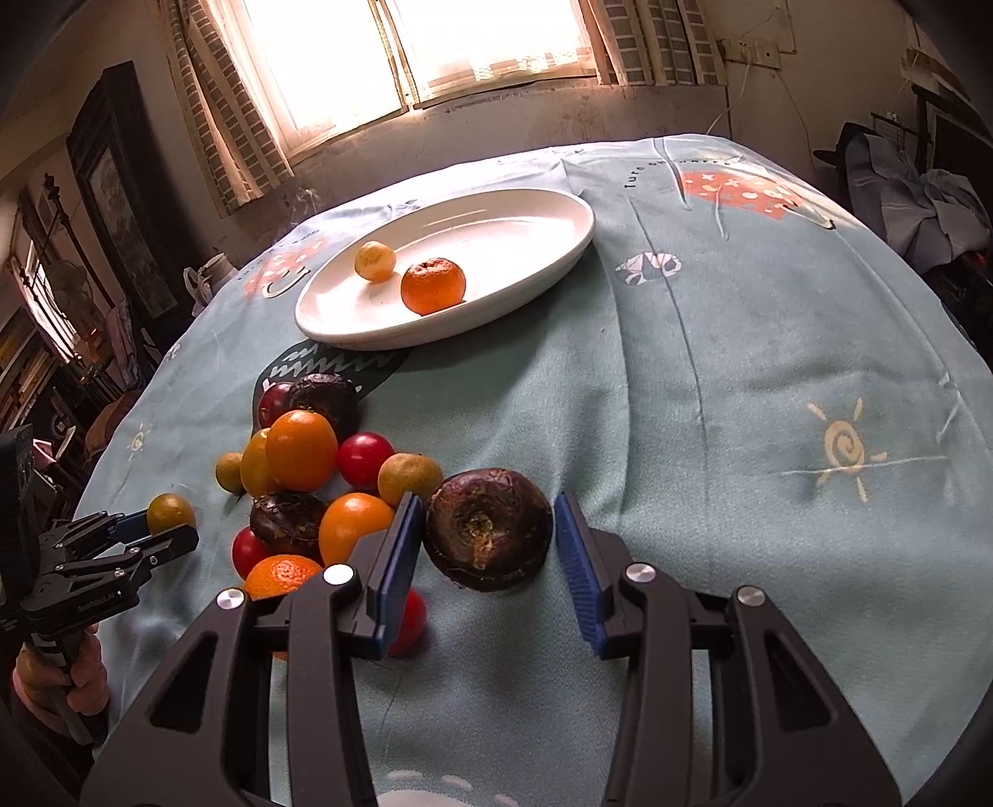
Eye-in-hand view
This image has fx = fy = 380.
Query: Report the depth value at the white oval plate. Use a full sentence.
Result: The camera's distance to the white oval plate comes out to 30.2 centimetres.
Query: Report the depth value at the small yellow fruit @ 419,475. Use a full sentence.
Result: The camera's distance to the small yellow fruit @ 419,475 comes out to 15.6 centimetres.
Query: Report the depth value at the dark brown fruit @ 488,533. Use a full sentence.
Result: The camera's distance to the dark brown fruit @ 488,533 comes out to 10.4 centimetres.
Query: Could a parallel gripper set to 2 centimetres close around the dark brown fruit @ 488,533?
Result: No
